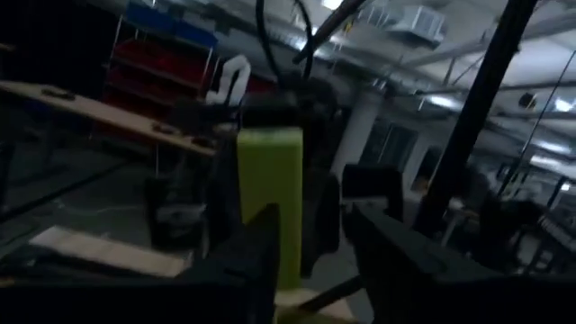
Q: distance the point at x=178, y=35 and the point at x=332, y=49
Report lengths in meters. Number only.
A: 2.32
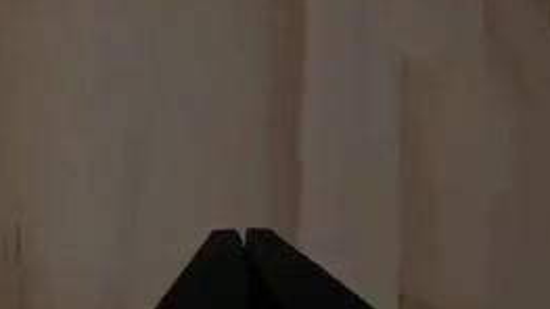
Q: distance the point at x=65, y=5 and the point at x=469, y=157
Report lengths in meters. Number only.
A: 0.19
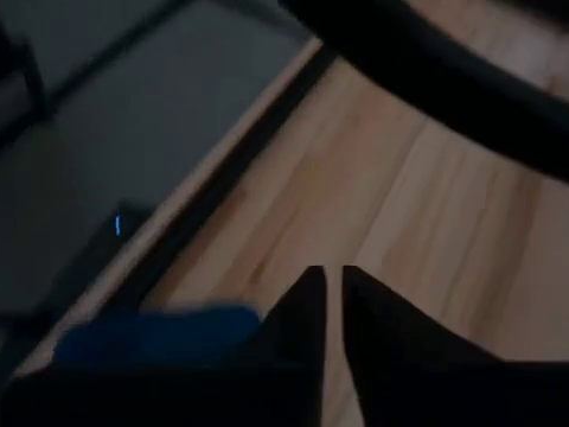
Q: distance the point at x=25, y=159 and the point at x=244, y=350
Report lengths in meters. Number only.
A: 1.54
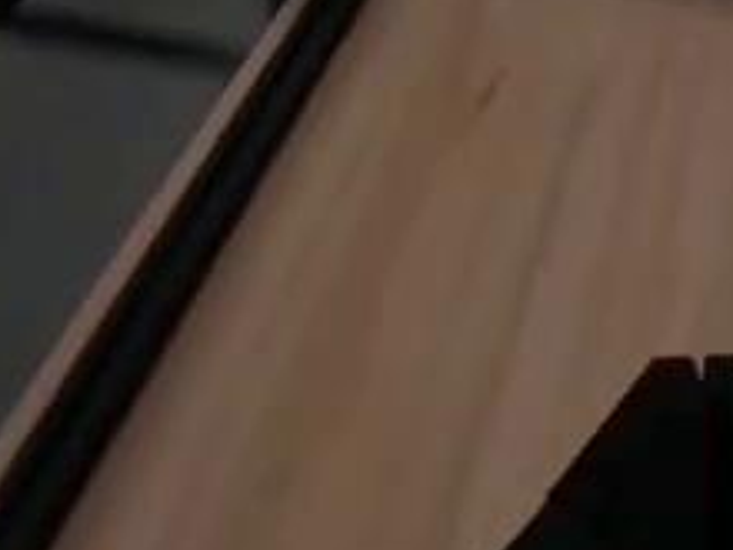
Q: distance the point at x=594, y=285 and the point at x=638, y=338
Report lengths in meters. Number only.
A: 0.03
